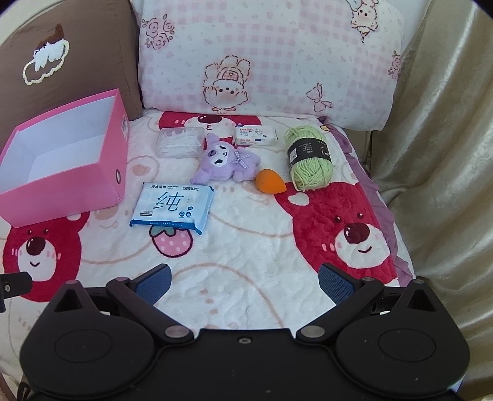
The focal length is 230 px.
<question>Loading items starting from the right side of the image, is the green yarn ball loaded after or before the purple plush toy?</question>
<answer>before</answer>
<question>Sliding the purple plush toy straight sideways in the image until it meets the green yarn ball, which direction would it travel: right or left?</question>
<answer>right</answer>
